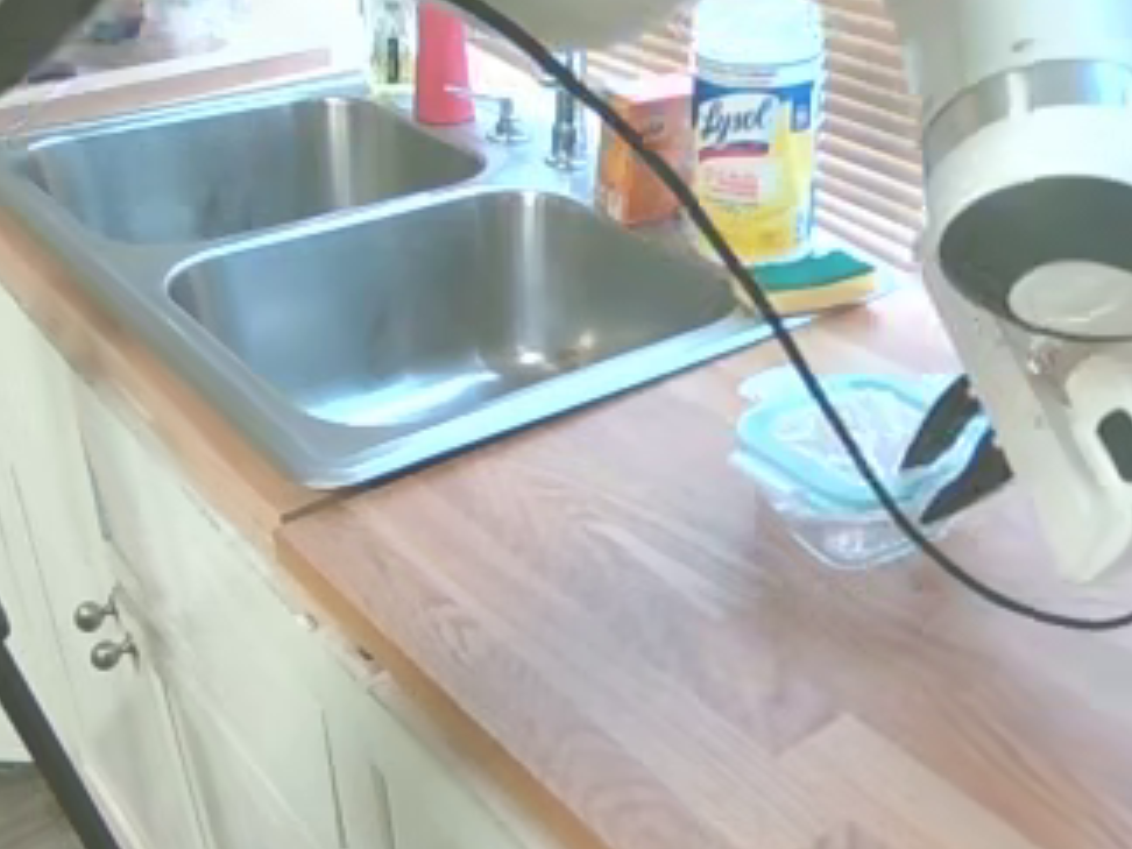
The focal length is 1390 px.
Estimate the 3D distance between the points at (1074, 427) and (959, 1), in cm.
21.2
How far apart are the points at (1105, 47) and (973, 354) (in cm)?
22.1
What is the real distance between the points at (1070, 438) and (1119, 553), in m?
0.060
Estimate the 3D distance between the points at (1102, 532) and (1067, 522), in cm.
2.3
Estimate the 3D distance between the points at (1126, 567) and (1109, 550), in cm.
1.1
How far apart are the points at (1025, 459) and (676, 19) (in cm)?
35.8
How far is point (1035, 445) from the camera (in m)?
0.657
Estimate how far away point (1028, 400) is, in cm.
65.6
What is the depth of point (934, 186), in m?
0.505
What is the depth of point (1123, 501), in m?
0.597
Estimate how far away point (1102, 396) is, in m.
0.583
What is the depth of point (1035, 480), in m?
0.661
